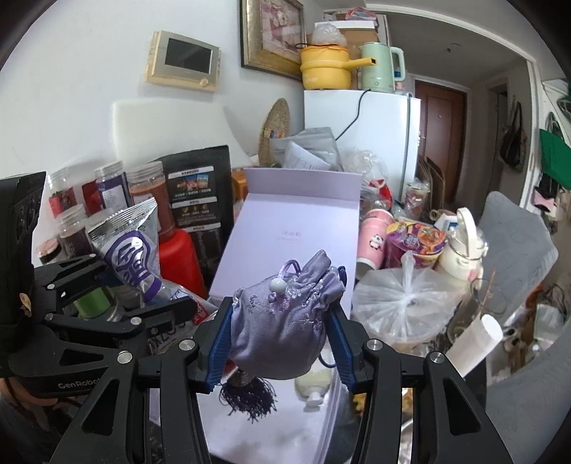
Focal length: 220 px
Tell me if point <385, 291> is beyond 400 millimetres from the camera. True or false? false
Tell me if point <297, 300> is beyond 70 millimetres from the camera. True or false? true
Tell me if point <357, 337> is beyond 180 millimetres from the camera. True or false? false
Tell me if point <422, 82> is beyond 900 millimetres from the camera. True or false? true
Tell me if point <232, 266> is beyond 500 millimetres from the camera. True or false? false
